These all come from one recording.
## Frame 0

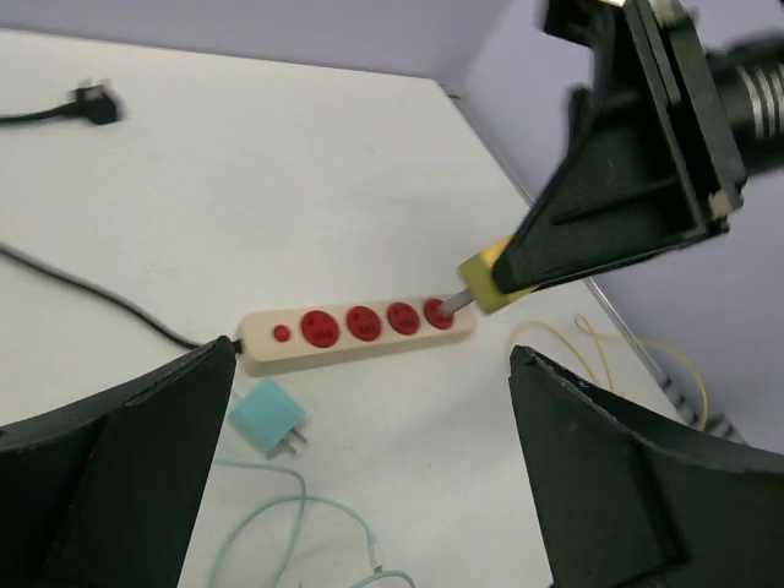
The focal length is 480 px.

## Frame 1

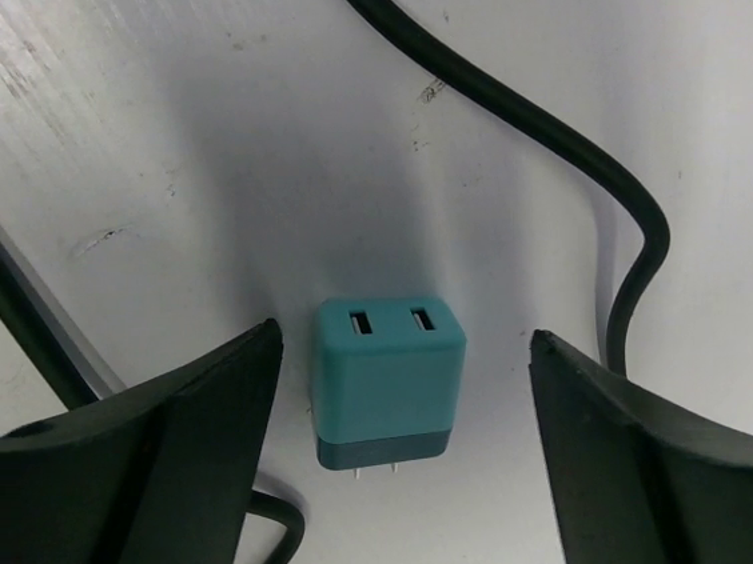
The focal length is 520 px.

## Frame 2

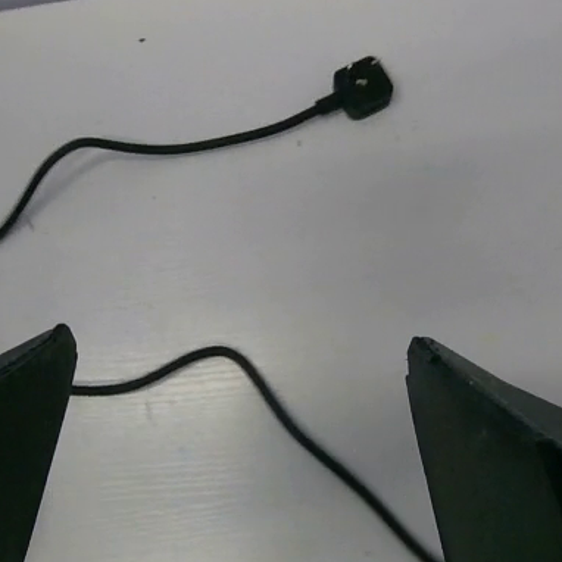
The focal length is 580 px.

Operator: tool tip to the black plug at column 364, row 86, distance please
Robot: 0.290 m
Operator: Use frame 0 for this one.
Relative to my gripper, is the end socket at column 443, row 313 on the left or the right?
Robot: Right
